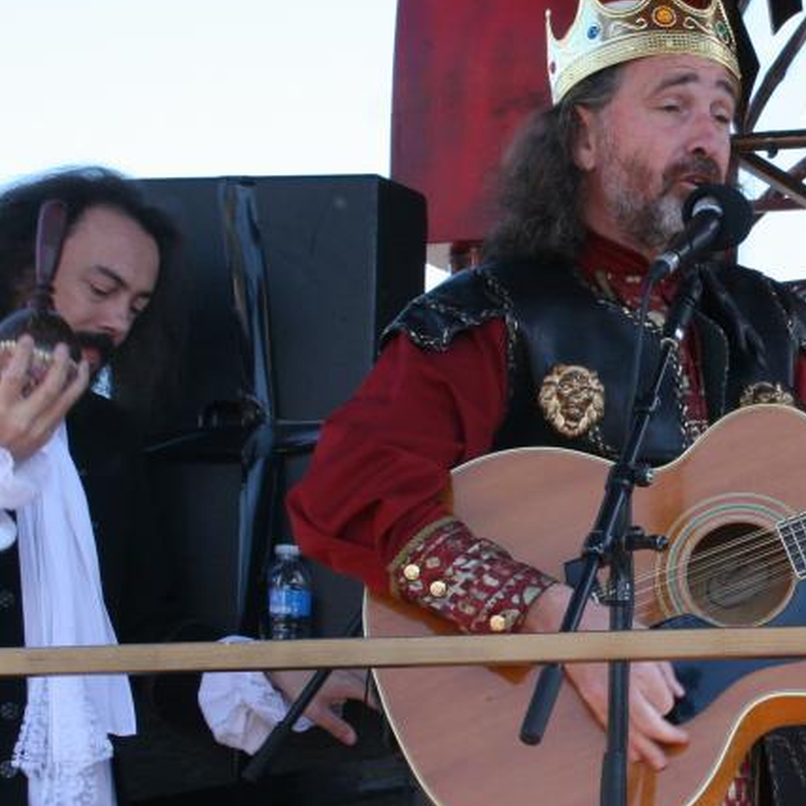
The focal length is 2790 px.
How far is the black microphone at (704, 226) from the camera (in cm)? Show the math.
Edges: (715, 184), (666, 280)
Physical span across the line of sight ≈ 12.7 cm
Span in the image = sqrt((715 - 666)^2 + (280 - 184)^2) = 108 px
Distance from the camera = focal length * physical span / span in the image = 2790 * 12.7 / 108 = 328.1 cm
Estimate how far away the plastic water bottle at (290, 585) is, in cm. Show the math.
Edges: (290, 542), (289, 639)
Physical span across the line of sight ≈ 14.9 cm
Span in the image = sqrt((290 - 289)^2 + (639 - 542)^2) = 97 px
Distance from the camera = focal length * physical span / span in the image = 2790 * 14.9 / 97 = 428.6 cm
